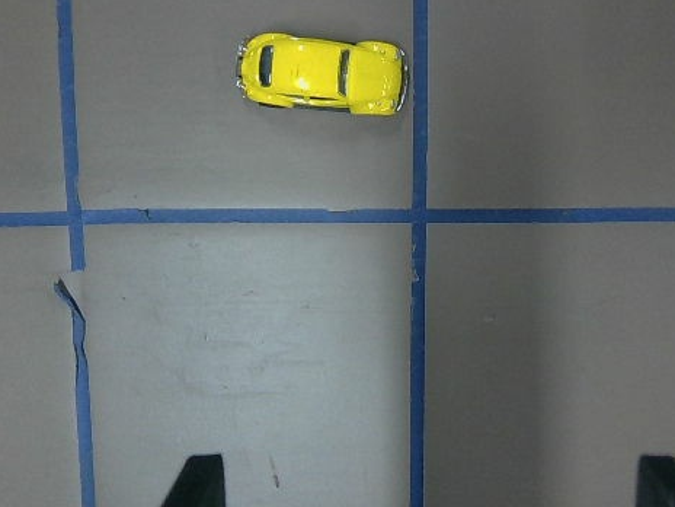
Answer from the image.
Taking depth into account, pixel (458, 379) and pixel (626, 198) are 17.4 cm apart.
From pixel (397, 442) to pixel (186, 436) it is 15.4 cm.
The distance of pixel (661, 414) from pixel (424, 117) is about 27.5 cm.
Looking through the camera, pixel (265, 126) is about 47.0 cm away.
